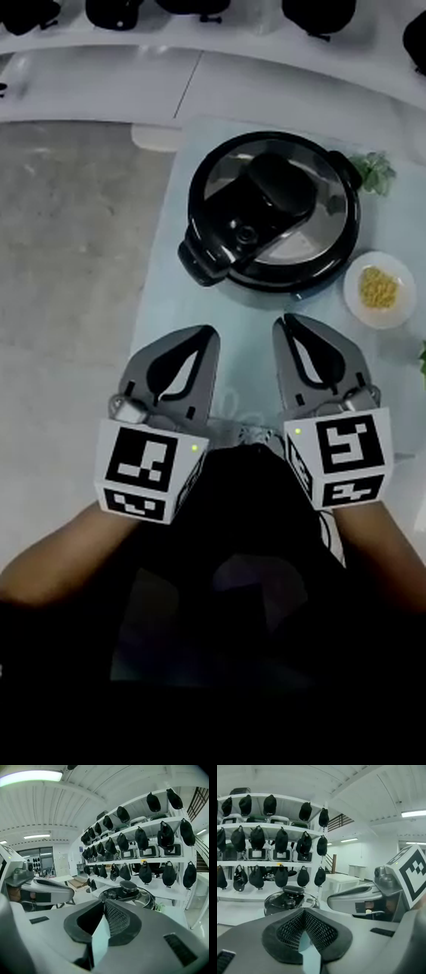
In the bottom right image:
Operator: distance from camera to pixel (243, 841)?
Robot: 17.7 inches.
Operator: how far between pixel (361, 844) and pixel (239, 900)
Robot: 216.1 inches.
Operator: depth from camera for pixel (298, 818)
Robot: 47.5 inches.
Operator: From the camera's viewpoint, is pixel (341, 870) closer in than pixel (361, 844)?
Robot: No.
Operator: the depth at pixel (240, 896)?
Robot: 19.7 inches.
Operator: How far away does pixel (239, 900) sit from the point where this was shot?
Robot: 33.4 inches.
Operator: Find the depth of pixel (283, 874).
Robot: 27.8 inches.
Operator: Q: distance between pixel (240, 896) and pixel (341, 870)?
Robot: 201.3 inches.
